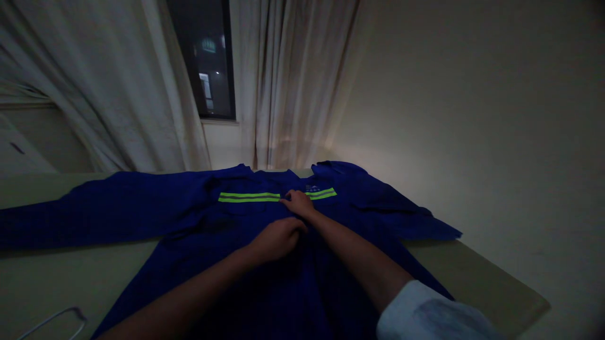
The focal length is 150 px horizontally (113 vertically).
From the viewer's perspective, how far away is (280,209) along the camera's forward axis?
1.693 ft

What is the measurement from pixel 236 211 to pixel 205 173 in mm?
243

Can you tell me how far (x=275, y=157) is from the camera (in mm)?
1600

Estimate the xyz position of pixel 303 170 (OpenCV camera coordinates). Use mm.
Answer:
(58, 87, 1743)

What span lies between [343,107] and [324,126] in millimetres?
278

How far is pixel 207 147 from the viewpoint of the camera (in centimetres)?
136.9

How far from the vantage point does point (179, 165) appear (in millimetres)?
1217

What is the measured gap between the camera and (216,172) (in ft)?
1.931

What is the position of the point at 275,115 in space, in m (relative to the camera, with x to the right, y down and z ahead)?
(-0.187, -0.550, 1.230)

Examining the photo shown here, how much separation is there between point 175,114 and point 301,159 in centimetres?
116.2

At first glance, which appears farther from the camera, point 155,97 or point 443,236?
point 155,97

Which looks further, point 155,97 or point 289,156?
point 289,156

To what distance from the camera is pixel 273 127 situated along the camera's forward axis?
4.189 ft

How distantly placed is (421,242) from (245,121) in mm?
1400

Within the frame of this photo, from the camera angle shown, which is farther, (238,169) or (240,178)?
(238,169)

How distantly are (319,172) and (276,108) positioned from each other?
84.2 cm

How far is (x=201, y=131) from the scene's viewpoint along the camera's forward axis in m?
1.215

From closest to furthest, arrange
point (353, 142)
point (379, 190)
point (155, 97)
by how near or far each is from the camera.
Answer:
point (379, 190)
point (155, 97)
point (353, 142)

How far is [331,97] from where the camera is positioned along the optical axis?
132.7cm

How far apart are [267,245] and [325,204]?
1.029ft

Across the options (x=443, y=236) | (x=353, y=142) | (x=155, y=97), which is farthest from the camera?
(x=353, y=142)

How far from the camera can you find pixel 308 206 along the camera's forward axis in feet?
1.488

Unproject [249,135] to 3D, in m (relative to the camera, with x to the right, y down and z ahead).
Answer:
(-0.443, -0.367, 1.344)
